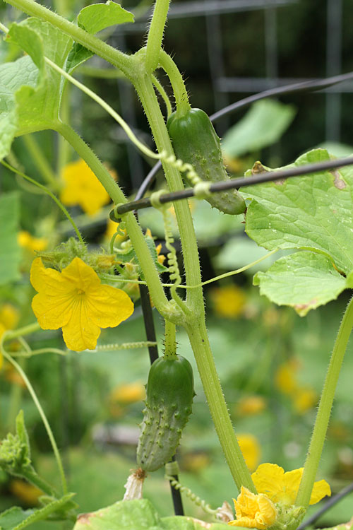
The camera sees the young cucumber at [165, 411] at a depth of 420 mm.
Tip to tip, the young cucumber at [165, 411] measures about 54 mm.
